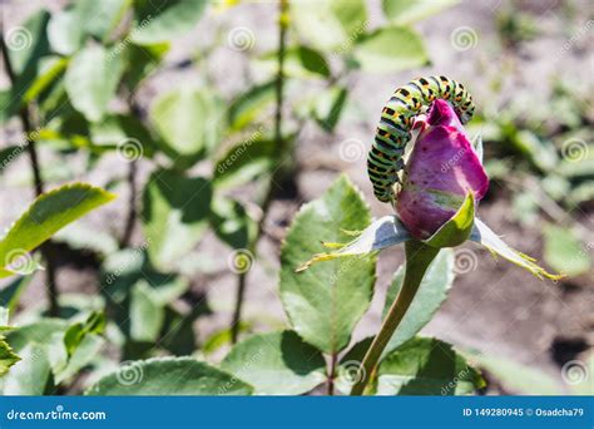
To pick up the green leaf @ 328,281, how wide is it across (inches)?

1.1 inches

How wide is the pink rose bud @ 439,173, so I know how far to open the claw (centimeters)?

2.1 centimeters

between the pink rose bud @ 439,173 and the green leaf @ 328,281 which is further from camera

the green leaf

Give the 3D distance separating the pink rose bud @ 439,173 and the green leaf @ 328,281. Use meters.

0.085 meters

